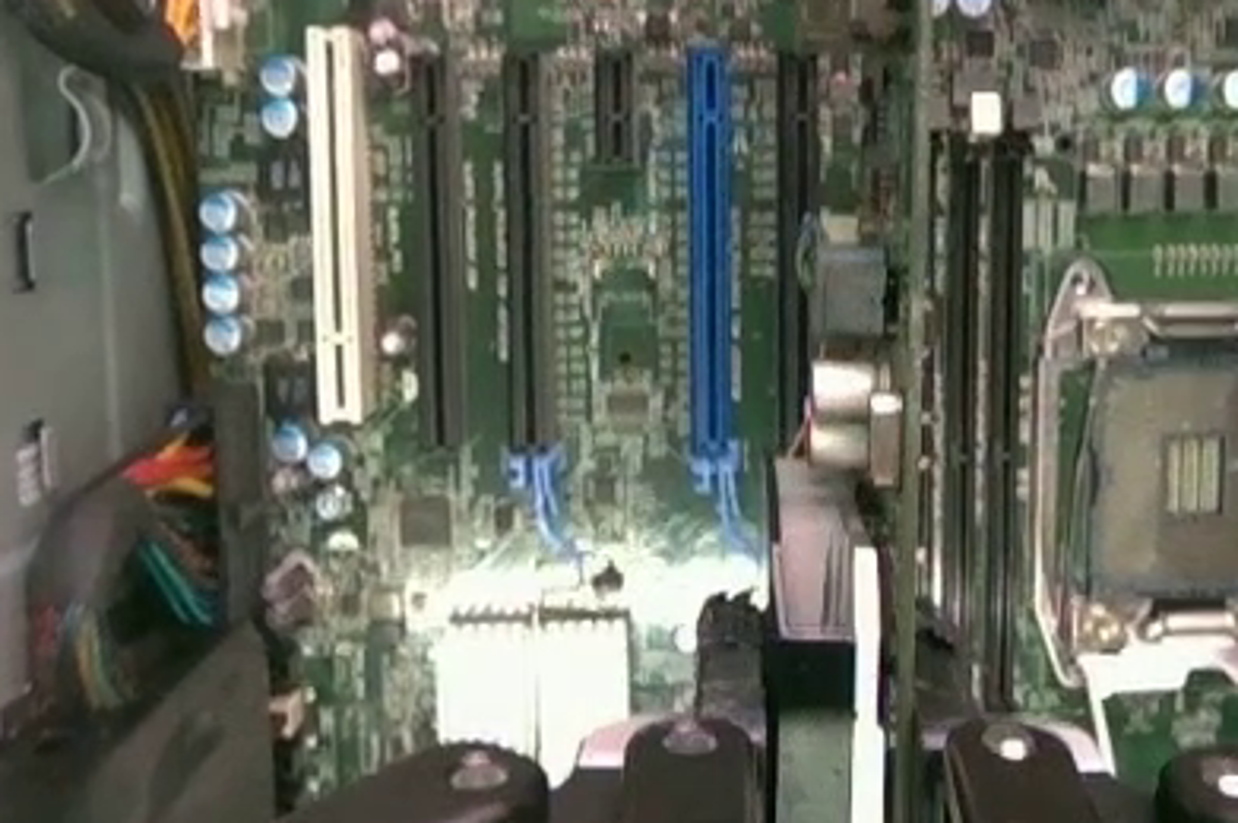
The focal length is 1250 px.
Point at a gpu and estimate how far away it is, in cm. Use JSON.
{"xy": [821, 599], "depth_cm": 13.2}
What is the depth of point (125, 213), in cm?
26.3
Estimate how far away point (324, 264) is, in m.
0.28
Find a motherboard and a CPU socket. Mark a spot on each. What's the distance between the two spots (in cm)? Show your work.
Motherboard: at (612, 308), depth ≈ 29.0 cm
CPU socket: at (1188, 482), depth ≈ 30.0 cm
Gap in the image plane ≈ 14.4 cm
Depth gap = 30.0 − 29.0 = 1.0 cm
Total distance = √(gap in the image plane² + depth gap²) = √(14.4² + 1.0²) = 14.4 cm
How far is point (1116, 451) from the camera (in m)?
0.30
